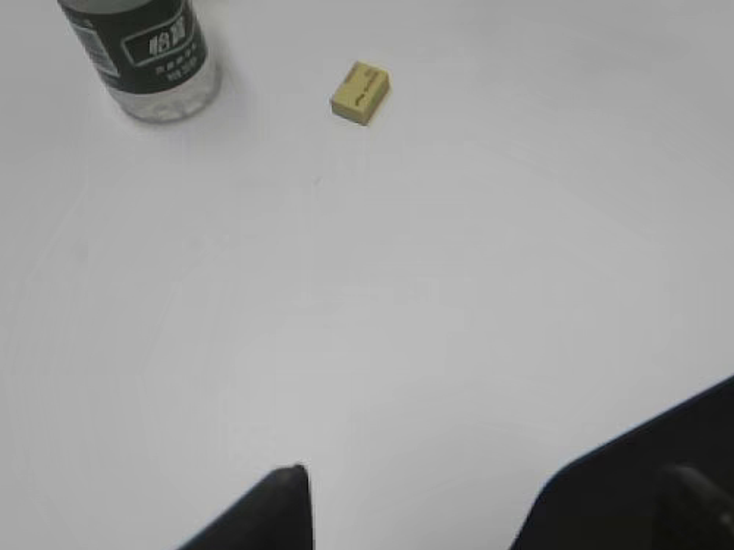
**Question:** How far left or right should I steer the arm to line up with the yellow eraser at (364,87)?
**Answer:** 6.0cm left

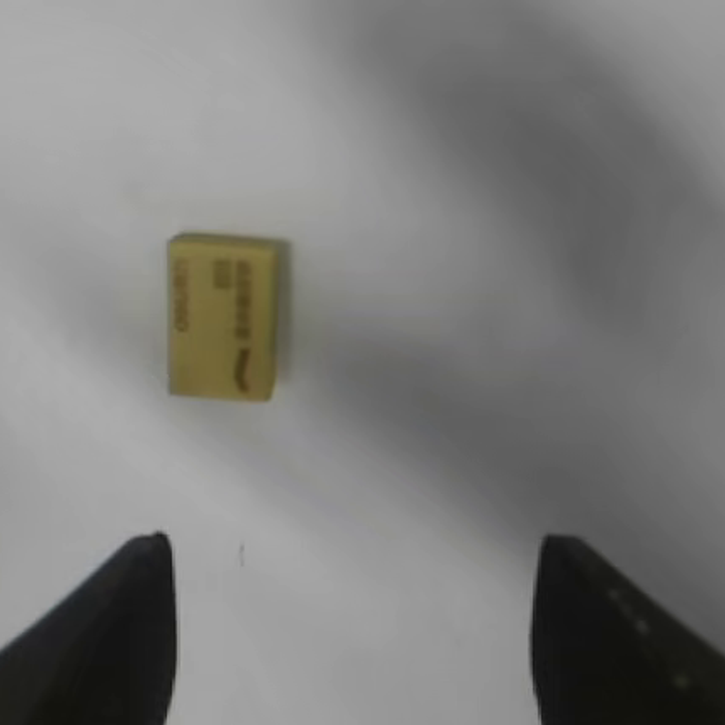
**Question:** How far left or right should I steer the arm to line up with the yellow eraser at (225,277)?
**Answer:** 2.4cm left

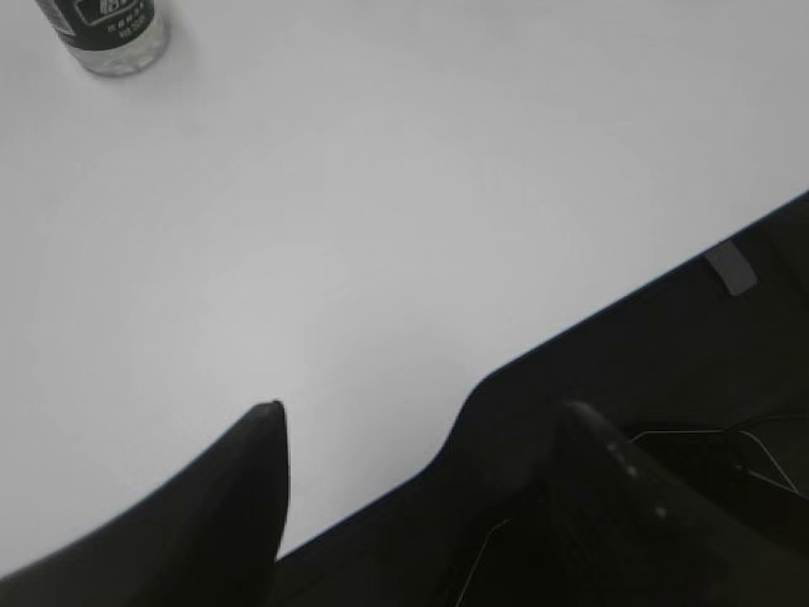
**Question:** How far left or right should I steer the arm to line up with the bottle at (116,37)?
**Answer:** 16.8cm left

